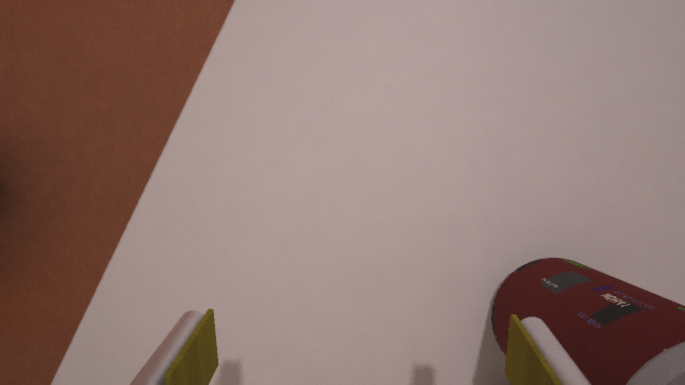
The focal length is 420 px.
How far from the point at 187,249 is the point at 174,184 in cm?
3.9

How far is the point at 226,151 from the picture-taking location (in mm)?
243

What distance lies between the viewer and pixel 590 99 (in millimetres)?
228

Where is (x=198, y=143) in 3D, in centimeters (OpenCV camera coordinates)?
(-8.4, -2.8, 24.4)

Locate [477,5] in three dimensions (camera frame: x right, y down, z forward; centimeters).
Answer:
(7.4, -10.3, 23.1)

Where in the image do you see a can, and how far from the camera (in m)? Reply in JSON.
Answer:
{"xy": [597, 322], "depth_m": 0.146}

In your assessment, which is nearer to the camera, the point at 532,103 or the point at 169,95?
the point at 532,103

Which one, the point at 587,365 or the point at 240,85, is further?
the point at 240,85

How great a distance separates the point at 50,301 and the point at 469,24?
1.358 m

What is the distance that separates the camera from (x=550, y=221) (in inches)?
9.12

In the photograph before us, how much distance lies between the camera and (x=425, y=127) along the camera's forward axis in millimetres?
235

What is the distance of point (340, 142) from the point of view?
0.238 m

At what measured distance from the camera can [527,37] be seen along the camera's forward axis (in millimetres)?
229

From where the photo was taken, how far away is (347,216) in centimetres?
23.9

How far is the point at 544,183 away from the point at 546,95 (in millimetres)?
48

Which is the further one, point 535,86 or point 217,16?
point 217,16

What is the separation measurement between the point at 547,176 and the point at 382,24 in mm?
124

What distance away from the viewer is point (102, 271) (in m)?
1.165
